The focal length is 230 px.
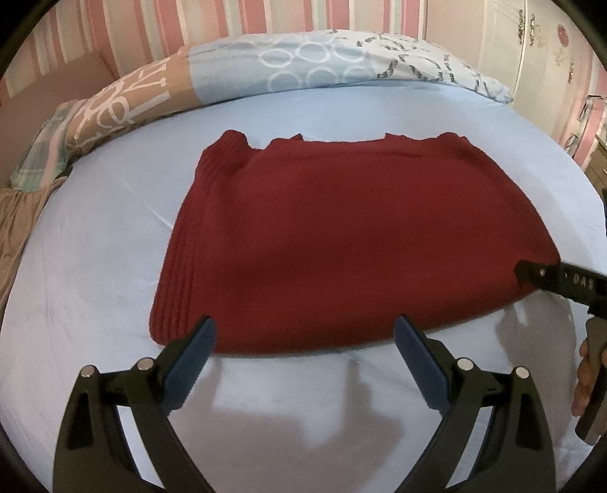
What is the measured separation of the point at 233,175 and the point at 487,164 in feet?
1.13

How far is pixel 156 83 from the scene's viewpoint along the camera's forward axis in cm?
43.3

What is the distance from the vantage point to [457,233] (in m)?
0.19

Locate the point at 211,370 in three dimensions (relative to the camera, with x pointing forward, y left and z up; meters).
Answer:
(0.155, 0.072, -0.095)

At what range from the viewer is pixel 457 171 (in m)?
0.24

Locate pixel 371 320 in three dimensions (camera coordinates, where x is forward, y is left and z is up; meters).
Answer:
(0.155, -0.048, -0.050)

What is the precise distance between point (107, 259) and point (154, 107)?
1.676 feet

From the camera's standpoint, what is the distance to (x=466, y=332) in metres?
0.15

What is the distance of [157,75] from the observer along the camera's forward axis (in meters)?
0.43

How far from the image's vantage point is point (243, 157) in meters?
0.27

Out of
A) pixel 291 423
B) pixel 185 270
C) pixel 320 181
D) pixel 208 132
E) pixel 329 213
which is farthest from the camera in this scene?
pixel 208 132

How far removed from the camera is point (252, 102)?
48.7cm

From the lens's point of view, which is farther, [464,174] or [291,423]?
[464,174]

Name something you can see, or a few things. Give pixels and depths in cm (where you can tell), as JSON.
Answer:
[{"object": "patterned pillow", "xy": [304, 61], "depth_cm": 46.9}, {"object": "bed sheet", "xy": [95, 266]}, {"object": "red sweater", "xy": [353, 243], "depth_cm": 19.0}]

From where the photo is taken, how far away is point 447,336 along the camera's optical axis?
6.12 inches

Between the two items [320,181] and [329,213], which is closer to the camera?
[329,213]

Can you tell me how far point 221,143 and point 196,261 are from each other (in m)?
0.17

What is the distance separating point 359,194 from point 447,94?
658mm
